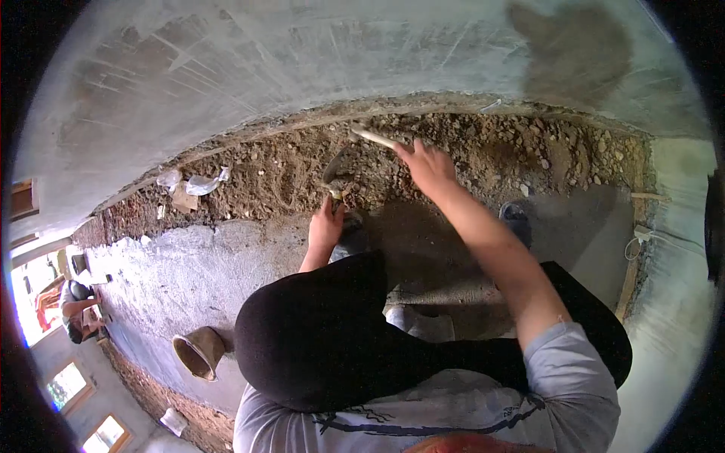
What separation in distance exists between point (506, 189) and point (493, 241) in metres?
0.381

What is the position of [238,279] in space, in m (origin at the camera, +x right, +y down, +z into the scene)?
(-0.469, 0.184, 0.735)

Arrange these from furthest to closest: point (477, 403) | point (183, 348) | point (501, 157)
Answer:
point (183, 348) → point (501, 157) → point (477, 403)

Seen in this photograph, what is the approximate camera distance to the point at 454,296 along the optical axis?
0.719 metres

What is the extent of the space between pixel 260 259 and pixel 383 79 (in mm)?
649

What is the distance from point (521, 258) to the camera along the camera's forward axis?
327 mm

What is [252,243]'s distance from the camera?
2.327 feet

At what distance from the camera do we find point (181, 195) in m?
0.697

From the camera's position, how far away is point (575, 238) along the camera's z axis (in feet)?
2.020

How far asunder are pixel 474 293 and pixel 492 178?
1.269ft

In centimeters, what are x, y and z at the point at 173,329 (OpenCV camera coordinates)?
(-102.1, 53.0, 80.8)

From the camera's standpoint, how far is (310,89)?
0.390m

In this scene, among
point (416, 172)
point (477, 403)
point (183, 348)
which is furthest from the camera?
point (183, 348)

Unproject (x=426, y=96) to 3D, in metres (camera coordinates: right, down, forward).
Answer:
(0.149, -0.339, 0.521)

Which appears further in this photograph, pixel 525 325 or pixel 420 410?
pixel 525 325

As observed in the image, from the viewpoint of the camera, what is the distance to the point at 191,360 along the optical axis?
70.2 centimetres

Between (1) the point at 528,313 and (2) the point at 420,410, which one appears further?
(1) the point at 528,313

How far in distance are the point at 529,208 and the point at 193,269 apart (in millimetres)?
1277

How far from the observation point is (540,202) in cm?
62.8

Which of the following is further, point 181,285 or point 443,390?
point 181,285

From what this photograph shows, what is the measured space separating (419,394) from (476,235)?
0.286 metres

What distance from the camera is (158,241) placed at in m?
0.738

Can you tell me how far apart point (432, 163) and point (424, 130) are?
223 millimetres
